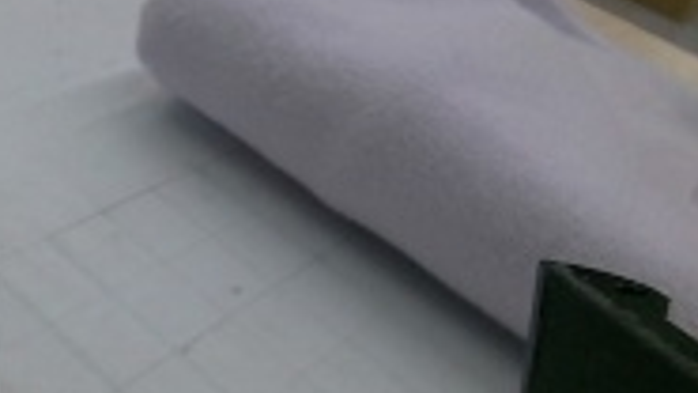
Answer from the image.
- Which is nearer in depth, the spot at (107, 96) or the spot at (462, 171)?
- the spot at (462, 171)
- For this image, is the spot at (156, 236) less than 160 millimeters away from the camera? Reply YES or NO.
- NO
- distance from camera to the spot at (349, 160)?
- 229 millimeters
